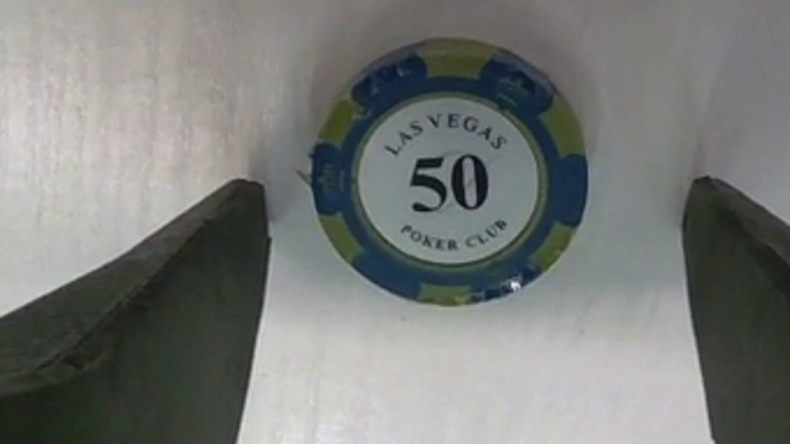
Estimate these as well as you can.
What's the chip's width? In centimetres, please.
around 4.0cm
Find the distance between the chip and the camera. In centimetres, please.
around 14.7cm
